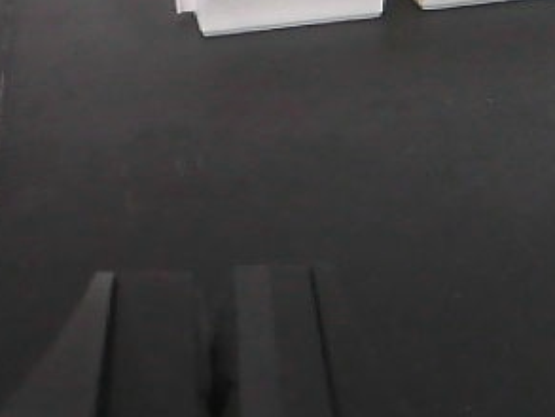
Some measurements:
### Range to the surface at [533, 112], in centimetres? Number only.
54.1

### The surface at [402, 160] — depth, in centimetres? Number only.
50.0

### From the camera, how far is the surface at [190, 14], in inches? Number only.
27.0

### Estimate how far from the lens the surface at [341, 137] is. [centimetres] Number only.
52.4

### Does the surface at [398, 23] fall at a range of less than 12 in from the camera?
no

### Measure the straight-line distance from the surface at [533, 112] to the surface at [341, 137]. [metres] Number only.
0.111

